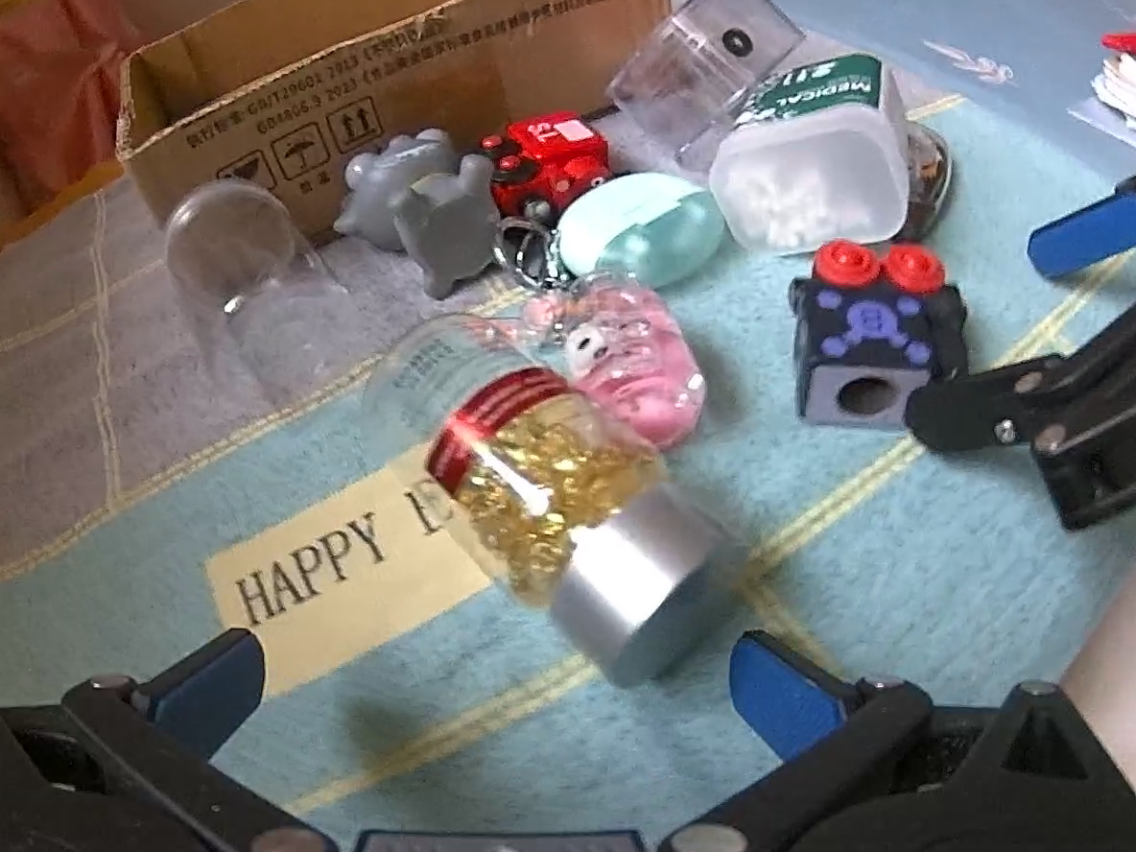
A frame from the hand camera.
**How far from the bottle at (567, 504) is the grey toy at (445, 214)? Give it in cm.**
About 12.9 centimetres

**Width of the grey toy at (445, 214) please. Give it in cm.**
About 3.4 centimetres

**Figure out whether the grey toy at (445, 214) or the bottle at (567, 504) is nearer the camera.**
The bottle

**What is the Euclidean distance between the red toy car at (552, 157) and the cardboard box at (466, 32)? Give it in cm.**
About 6.9 centimetres

